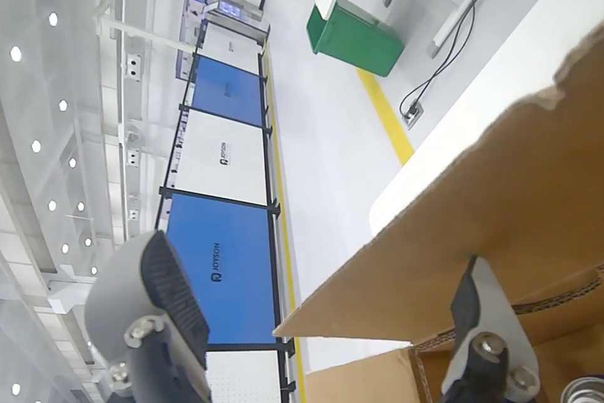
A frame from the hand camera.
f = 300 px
How far is the green bin at (357, 38) from where the picture was taken? -> around 5.0 ft
Quick question, how long is the green bin at (357, 38)? -> around 1.8 ft
